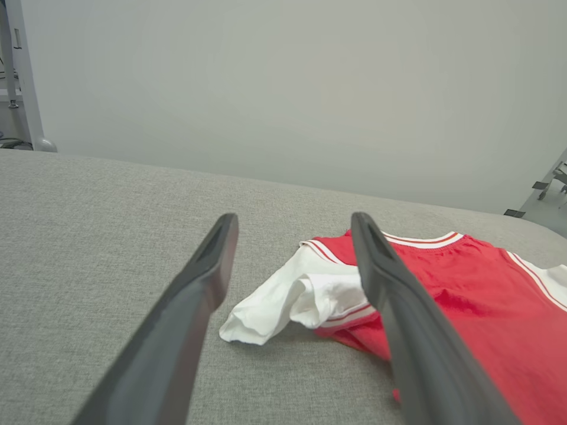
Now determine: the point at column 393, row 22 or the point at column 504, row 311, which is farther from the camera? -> point at column 393, row 22
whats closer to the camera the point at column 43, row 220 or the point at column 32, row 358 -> point at column 32, row 358
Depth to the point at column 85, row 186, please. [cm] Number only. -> 31
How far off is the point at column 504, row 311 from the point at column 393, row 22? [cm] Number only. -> 49
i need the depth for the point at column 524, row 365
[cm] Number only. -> 24
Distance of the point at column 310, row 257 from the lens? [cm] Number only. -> 27
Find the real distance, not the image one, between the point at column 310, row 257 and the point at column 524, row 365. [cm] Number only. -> 20
